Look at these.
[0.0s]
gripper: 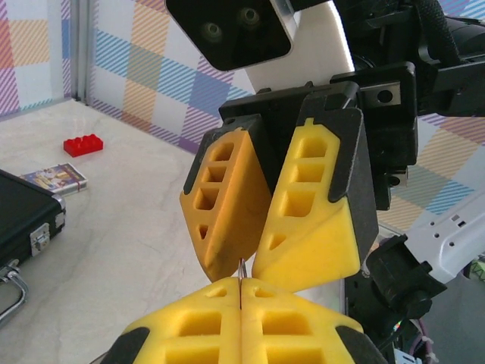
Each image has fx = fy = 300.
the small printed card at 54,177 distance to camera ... 47 cm
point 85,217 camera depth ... 45 cm
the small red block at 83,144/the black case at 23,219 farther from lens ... The small red block
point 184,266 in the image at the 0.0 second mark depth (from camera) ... 44 cm
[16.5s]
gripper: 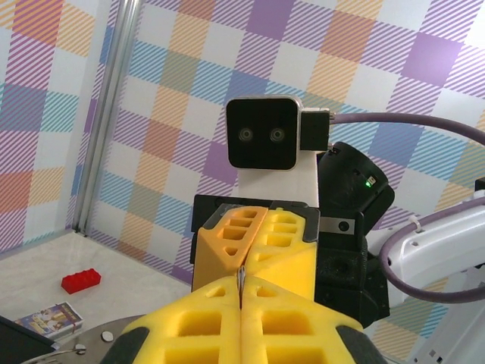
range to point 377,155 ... 65 cm
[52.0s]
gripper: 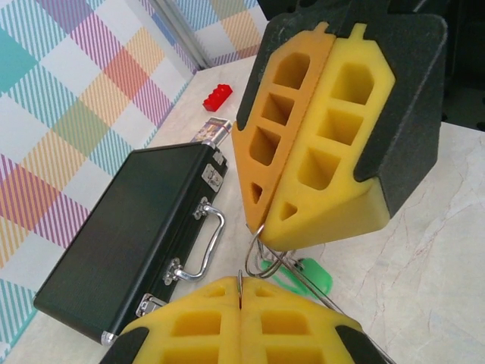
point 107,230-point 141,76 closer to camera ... Point 107,230
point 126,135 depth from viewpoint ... 70 cm
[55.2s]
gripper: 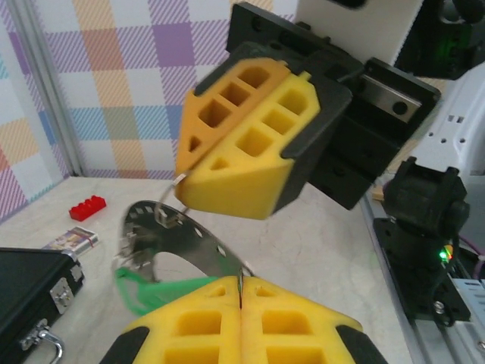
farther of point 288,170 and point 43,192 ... Point 43,192
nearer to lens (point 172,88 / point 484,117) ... Point 484,117
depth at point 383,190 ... 40 cm
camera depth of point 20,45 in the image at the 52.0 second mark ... 53 cm
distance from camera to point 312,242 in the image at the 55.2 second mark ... 49 cm
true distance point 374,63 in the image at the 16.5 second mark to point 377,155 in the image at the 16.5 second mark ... 19 cm
